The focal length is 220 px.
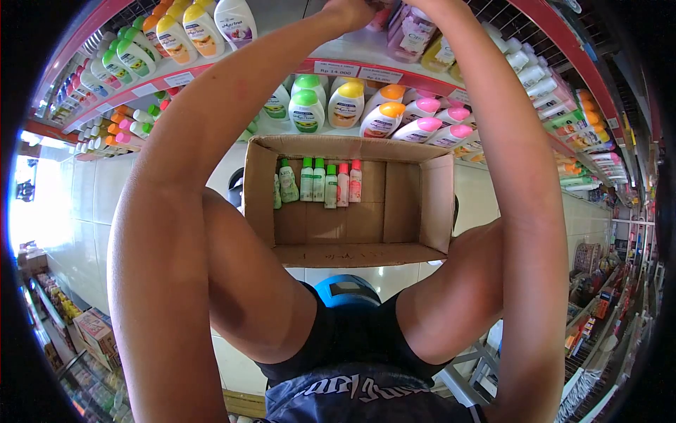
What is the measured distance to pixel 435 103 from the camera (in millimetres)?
389

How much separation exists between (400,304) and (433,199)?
1.082 ft

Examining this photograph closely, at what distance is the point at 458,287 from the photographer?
0.256 m

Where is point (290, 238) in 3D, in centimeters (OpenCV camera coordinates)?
(-16.3, 8.1, 66.3)

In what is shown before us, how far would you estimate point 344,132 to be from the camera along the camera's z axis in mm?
593

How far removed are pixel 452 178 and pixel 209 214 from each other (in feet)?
1.750

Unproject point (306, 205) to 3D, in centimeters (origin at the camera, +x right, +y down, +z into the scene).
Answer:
(-11.3, -2.2, 66.7)

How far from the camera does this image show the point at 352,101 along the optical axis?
39.7cm

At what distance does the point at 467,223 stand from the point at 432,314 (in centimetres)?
54.1

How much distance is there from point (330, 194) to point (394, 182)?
20.9 cm

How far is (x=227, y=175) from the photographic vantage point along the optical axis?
0.628 metres

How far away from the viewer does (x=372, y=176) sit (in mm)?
691

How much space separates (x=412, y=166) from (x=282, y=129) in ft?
1.429

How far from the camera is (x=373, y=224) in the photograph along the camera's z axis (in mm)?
697

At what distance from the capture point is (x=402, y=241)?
72.3 centimetres

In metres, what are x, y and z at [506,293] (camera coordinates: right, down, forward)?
(0.175, 0.086, 0.169)

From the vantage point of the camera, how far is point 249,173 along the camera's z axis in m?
0.456
